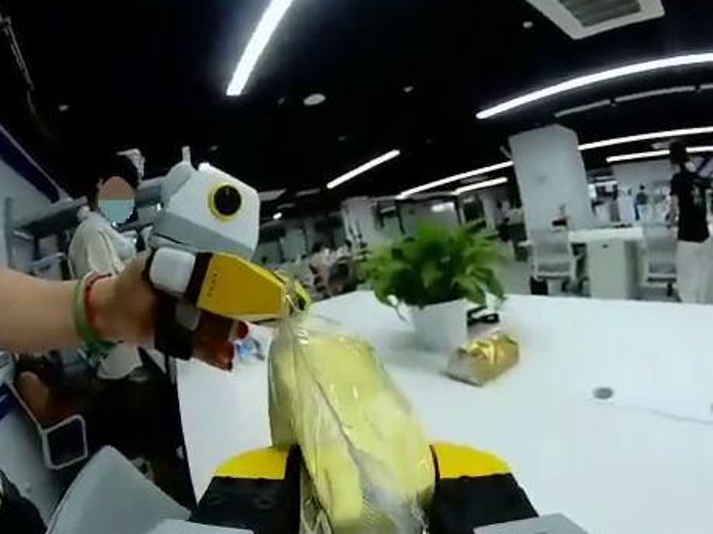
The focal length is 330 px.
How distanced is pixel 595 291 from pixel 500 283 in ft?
8.195

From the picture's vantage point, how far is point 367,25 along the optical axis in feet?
7.262

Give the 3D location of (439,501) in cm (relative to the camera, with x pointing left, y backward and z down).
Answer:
(-2.0, -6.4, 5.7)

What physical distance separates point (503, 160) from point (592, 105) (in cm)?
186.1

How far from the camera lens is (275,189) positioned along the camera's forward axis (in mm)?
5415

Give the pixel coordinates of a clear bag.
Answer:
(348, 447)

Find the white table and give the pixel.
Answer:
(673, 466)

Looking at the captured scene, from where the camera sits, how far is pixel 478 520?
0.180 feet

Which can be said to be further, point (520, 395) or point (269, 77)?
point (269, 77)

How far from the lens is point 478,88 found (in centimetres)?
338.9

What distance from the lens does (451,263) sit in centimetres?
74.4

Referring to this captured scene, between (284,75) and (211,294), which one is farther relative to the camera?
(284,75)

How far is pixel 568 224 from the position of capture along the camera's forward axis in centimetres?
427.1

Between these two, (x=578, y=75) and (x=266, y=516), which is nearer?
(x=266, y=516)

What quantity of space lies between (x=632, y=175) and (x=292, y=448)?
611.9 centimetres

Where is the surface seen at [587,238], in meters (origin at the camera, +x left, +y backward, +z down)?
(-2.131, -2.518, -0.327)

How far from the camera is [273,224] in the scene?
552.5 centimetres

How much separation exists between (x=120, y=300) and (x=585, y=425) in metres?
0.571

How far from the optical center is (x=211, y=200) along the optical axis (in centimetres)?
21.5
